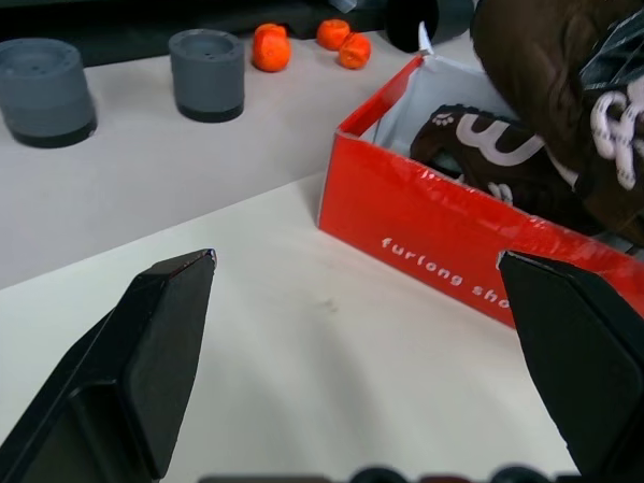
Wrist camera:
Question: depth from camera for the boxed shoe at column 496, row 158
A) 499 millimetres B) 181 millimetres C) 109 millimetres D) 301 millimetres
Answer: D

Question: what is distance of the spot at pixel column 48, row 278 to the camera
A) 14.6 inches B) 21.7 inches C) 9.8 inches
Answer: C

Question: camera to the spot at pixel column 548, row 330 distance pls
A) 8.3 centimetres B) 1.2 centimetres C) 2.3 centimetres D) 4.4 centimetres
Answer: A

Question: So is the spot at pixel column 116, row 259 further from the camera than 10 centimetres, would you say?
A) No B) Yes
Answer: B

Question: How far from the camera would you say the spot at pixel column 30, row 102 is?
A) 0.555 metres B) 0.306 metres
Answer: B

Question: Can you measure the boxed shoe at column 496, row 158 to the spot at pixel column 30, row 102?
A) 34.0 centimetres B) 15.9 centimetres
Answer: A

